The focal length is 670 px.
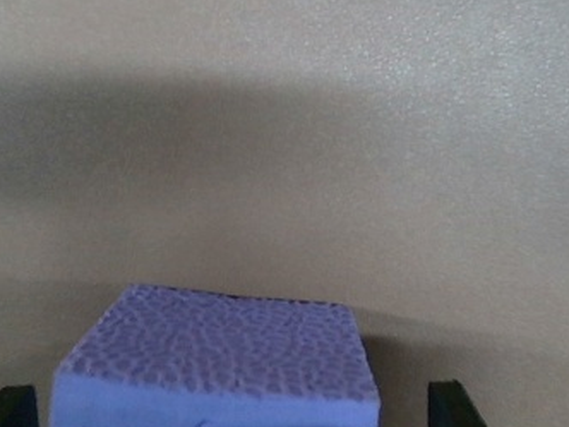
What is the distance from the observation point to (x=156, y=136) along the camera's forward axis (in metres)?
0.168

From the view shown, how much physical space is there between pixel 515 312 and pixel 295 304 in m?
0.057

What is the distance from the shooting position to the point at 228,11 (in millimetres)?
162

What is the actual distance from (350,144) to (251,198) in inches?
1.13

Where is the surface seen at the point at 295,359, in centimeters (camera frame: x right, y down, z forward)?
(0.2, 2.9, 13.6)

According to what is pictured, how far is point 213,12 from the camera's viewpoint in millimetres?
162

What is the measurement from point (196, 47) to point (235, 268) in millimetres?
58

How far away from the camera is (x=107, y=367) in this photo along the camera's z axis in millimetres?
123

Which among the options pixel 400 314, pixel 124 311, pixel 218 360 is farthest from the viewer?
pixel 400 314

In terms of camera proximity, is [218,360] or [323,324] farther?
[323,324]

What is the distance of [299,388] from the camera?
0.401 feet

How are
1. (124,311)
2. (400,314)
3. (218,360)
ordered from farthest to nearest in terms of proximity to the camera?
1. (400,314)
2. (124,311)
3. (218,360)

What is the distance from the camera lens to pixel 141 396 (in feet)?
0.384

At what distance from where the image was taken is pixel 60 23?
16.4cm

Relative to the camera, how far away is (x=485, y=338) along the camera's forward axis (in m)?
0.176

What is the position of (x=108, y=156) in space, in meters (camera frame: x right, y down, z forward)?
(-0.045, -0.015, 0.170)

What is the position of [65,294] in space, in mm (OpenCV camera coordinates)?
(-58, 21, 177)

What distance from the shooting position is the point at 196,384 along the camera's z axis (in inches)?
4.72

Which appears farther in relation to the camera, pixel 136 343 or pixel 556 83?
pixel 556 83

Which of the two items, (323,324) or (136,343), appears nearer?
(136,343)

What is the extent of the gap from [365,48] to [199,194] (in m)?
0.056

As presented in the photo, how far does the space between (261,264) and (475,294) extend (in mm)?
56

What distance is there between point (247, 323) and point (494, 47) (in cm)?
9.0
